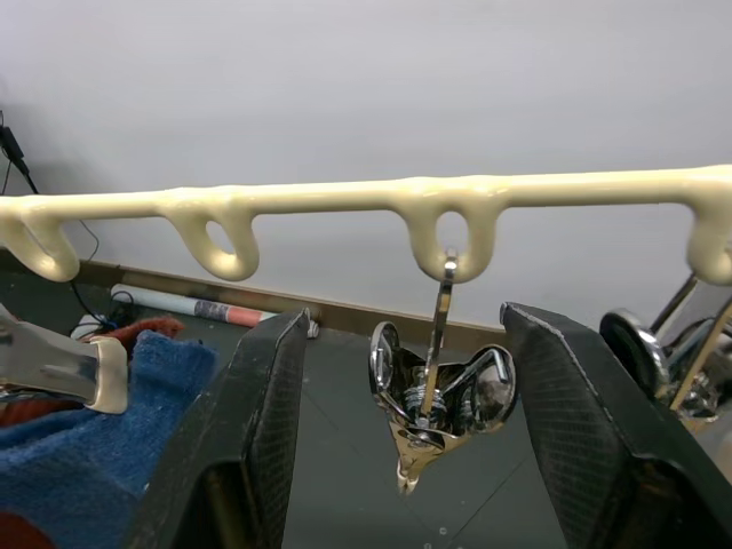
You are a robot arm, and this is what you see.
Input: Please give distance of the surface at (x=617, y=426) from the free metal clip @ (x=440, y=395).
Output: 4.6 cm
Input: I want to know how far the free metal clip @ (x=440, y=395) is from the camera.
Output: 10.4 cm
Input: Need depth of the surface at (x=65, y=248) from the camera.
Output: 11.5 cm
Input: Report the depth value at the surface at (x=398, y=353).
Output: 10.9 cm
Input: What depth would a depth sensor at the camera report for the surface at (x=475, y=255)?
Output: 10.0 cm
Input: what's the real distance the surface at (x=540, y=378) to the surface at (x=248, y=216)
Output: 6.8 cm
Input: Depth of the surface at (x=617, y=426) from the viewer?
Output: 6.1 cm
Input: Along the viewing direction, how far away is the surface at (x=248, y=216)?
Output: 9.5 cm
